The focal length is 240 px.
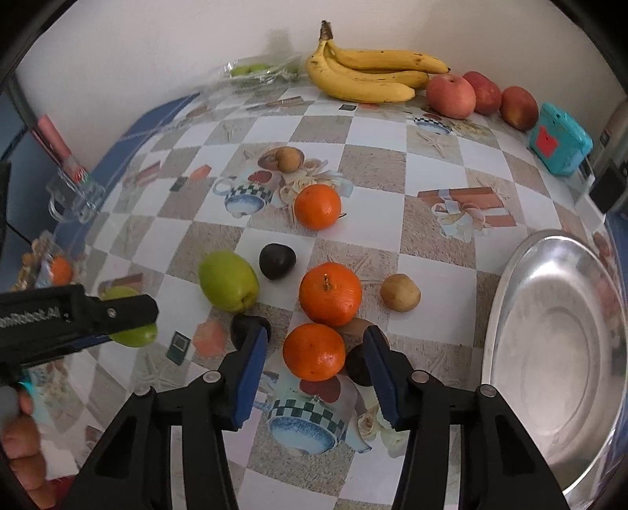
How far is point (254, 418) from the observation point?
5.38 inches

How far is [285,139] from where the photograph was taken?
25.3 centimetres

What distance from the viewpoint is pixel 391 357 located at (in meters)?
0.083

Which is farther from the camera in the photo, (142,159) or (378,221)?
(142,159)

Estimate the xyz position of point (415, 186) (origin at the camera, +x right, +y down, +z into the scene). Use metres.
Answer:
(0.094, -0.076, 0.198)

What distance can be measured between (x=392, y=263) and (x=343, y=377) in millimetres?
89

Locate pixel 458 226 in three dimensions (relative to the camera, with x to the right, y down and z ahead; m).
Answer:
(0.124, -0.037, 0.175)

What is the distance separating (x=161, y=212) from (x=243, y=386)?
9.85 inches

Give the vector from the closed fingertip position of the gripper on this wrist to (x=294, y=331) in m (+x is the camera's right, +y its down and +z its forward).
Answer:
(-0.011, -0.002, 0.002)

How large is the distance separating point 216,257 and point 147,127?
20.72 inches

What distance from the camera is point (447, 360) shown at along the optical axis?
0.446 feet

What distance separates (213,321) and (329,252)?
10.4 centimetres

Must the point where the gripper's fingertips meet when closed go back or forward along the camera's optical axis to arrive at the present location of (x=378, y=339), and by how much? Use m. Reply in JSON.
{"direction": "back", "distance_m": 0.034}

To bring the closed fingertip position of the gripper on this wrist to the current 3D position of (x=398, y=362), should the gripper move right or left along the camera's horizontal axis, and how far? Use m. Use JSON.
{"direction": "right", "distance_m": 0.031}

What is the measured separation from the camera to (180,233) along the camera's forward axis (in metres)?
0.218

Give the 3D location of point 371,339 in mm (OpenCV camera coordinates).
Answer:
(25, 30, 99)

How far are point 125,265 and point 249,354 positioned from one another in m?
0.229

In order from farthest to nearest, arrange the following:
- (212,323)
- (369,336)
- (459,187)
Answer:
(459,187)
(212,323)
(369,336)

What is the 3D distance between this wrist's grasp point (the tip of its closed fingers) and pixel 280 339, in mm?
41

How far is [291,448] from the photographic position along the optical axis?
0.125 m

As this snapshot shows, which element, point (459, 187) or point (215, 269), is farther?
point (459, 187)

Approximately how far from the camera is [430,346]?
0.143m

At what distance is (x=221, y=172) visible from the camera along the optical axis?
9.74 inches

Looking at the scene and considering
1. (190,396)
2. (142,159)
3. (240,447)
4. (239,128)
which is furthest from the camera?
(142,159)

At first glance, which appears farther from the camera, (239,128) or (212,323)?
(239,128)

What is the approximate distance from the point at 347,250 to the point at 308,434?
13.4cm

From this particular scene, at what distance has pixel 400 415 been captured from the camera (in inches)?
2.26
